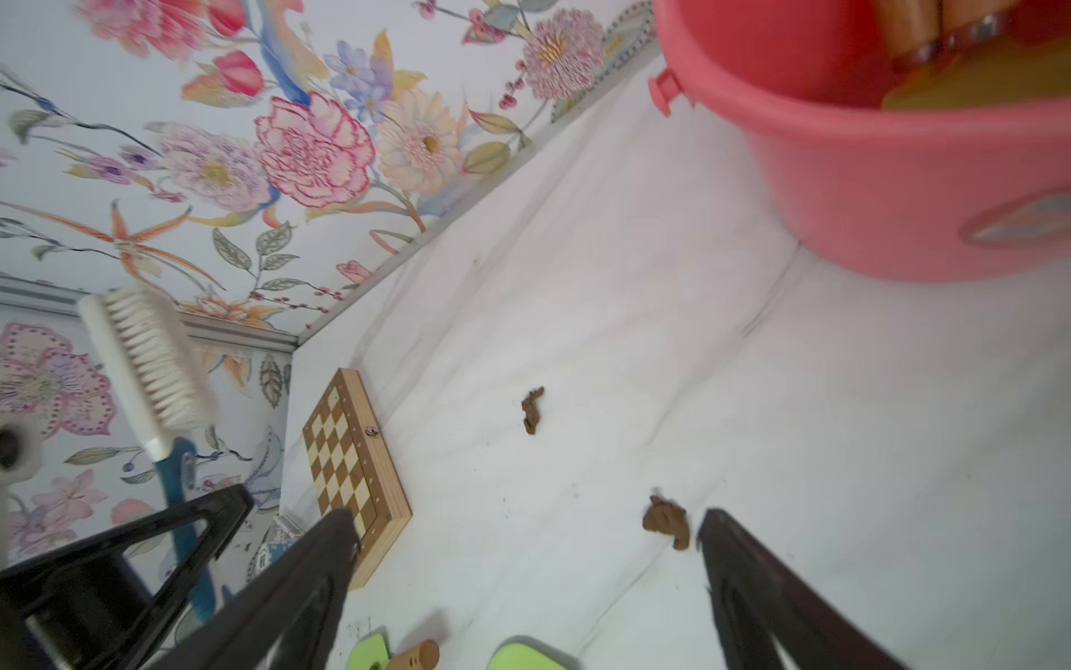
Range to the white brush seen at column 139, row 336 in cm? Answer in JSON.
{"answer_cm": 20.0}
Range to the coral-pink bucket seen at column 916, row 196 in cm? Answer in JSON.
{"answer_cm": 13.4}
Distance of the wooden handle seen at column 912, row 36 from the lens in cm? Answer in JSON.
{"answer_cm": 18.3}
